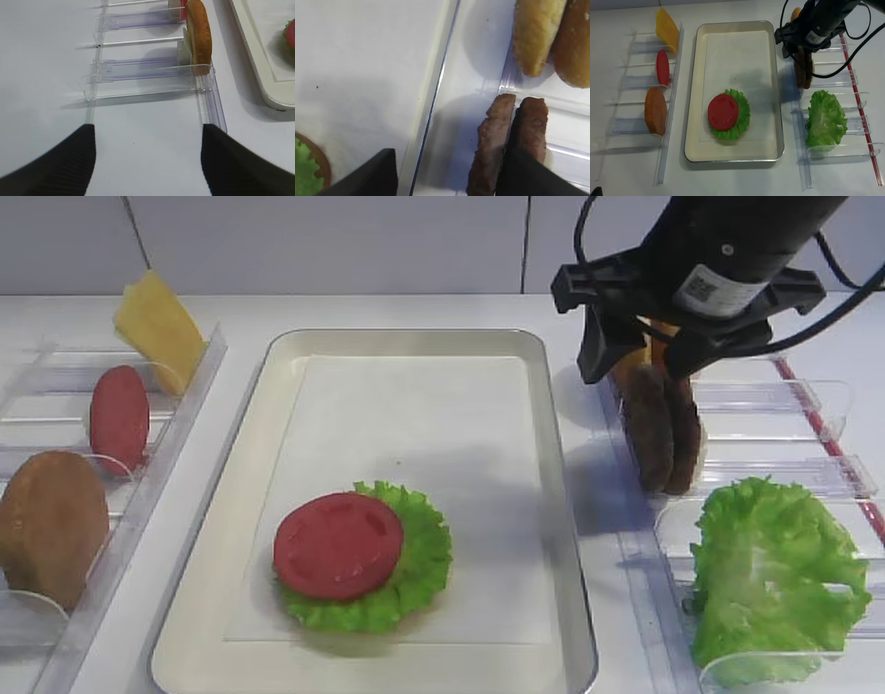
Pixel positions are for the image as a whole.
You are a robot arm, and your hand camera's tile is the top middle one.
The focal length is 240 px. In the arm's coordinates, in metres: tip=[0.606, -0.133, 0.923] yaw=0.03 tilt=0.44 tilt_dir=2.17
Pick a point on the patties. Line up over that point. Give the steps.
Patties: at (505, 160)
Spot straight below the gripper: (481, 136)
Gap right in the image ≈ 0.025 m
Gap up in the image ≈ -0.003 m
Image right, in the arm's axes = (cos(yaw), sin(yaw)) = (cos(0.03), sin(0.03)) = (1.000, 0.030)
Image up, in the arm's axes = (-sin(yaw), cos(yaw)) = (-0.030, 1.000)
Move = gap right * image right + gap up * image up = 0.025 * (1.000, 0.030) + (-0.003) * (-0.030, 1.000) = (0.025, -0.002) m
Goal = tip + move = (0.606, -0.133) + (0.025, -0.002) = (0.631, -0.135) m
Distance to move = sqrt(0.025^2 + (-0.002)^2) = 0.025 m
Lined up before moving (within 0.02 m)? 0.025 >= 0.02, so no
